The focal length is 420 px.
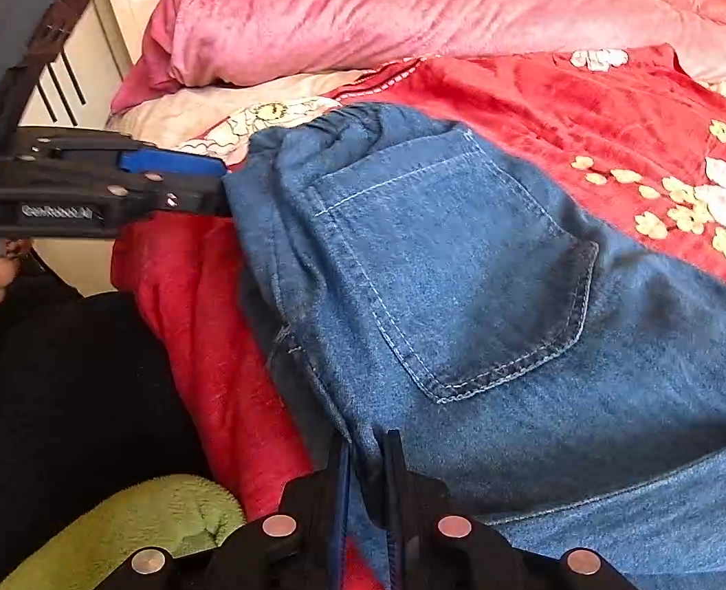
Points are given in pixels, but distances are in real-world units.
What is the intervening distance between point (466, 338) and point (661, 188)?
0.20 meters

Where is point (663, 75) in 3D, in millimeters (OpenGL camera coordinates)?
(413, 322, -419)

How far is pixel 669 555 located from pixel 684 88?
57.9cm

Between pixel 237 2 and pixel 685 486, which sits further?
pixel 237 2

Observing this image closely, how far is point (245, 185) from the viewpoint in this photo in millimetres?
176

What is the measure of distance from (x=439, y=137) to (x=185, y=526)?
204 millimetres

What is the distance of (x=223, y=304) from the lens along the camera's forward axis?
19.4 cm

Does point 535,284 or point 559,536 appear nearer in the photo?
point 559,536

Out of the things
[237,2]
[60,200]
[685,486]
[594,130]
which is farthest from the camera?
[237,2]

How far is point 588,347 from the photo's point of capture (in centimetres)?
13.2

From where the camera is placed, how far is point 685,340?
125mm

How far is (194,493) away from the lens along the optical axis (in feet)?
0.45

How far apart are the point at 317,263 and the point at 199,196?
0.07 metres

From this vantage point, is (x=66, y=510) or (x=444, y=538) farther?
(x=66, y=510)

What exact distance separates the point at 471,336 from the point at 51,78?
9.169 ft

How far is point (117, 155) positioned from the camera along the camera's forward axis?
0.19 metres

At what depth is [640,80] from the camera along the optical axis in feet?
1.33

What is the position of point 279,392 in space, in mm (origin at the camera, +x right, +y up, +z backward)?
(-32, -38, -158)

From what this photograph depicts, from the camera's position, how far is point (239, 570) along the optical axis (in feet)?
0.19

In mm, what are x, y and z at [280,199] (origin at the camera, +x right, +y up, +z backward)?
(-34, 39, -168)

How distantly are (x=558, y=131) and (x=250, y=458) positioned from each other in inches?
12.32

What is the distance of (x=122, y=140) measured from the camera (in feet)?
0.63

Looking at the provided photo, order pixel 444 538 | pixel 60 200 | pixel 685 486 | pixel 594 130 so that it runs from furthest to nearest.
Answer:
pixel 594 130 → pixel 60 200 → pixel 685 486 → pixel 444 538
